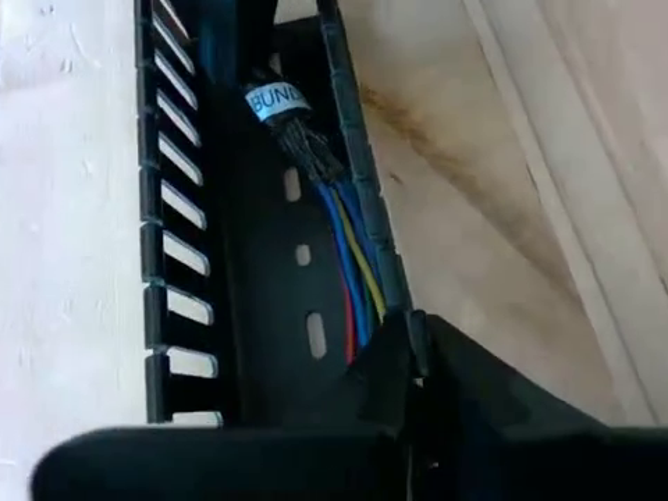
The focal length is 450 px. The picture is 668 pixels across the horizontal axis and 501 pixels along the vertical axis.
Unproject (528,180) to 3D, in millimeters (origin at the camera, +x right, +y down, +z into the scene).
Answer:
(62, -22, 138)

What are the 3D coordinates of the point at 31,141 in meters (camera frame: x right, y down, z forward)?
(-0.112, -0.041, 0.177)

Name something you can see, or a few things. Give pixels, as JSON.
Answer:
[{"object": "slotted cable duct", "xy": [227, 279]}]

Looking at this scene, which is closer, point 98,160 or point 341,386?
point 341,386

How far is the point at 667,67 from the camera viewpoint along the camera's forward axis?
14.0 centimetres

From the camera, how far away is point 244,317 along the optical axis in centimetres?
13.9

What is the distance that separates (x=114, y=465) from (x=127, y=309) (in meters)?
0.123

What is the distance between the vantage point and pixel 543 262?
0.130 meters

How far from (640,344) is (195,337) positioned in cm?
12.4

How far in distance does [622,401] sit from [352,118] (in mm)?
107

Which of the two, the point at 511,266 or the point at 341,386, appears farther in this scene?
the point at 511,266

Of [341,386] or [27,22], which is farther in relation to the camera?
[27,22]

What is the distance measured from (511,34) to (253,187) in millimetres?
105

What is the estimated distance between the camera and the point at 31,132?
17.9cm

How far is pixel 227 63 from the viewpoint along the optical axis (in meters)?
0.150

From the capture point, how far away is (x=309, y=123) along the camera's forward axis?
0.487 ft

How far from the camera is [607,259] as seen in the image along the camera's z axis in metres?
0.127

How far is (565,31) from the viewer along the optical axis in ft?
0.495
